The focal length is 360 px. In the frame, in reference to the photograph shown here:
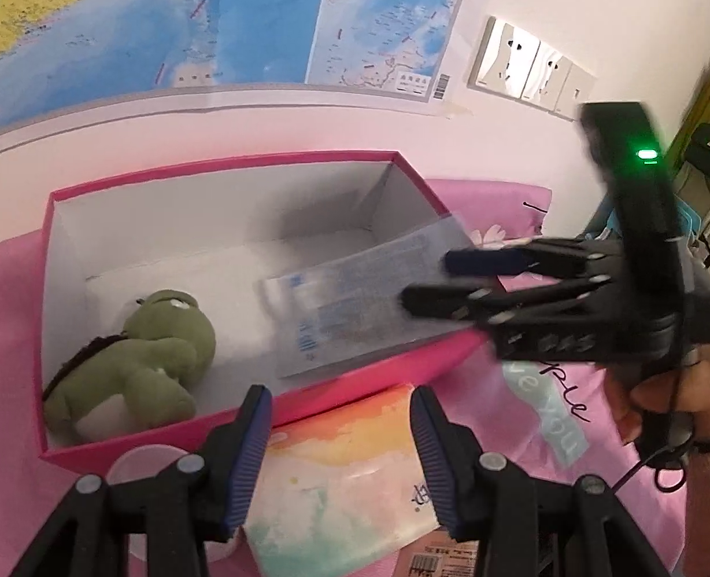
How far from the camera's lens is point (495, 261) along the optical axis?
211mm

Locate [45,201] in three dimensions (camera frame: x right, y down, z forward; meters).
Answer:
(-0.250, -0.077, 0.201)

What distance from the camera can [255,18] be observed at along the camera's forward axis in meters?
0.194

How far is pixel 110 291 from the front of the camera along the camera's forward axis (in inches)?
9.39

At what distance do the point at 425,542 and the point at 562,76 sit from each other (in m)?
0.525

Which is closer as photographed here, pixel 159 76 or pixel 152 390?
pixel 152 390

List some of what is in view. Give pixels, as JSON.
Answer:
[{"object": "large coloured map", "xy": [169, 12]}]

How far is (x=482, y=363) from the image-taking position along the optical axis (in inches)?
11.67

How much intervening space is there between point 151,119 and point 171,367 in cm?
18.8

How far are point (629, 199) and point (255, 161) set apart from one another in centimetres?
23.3

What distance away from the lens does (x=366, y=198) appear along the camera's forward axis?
32.8cm

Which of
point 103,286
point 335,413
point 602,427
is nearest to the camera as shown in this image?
point 335,413

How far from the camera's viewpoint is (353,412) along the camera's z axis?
19.0 cm

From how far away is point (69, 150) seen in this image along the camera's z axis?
191 mm

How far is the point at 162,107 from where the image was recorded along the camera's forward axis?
21.2cm

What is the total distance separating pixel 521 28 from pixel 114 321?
0.479 m

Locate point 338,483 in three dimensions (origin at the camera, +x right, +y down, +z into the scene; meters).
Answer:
(-0.007, 0.096, 0.156)

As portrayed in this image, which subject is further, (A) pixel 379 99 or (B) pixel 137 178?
(A) pixel 379 99
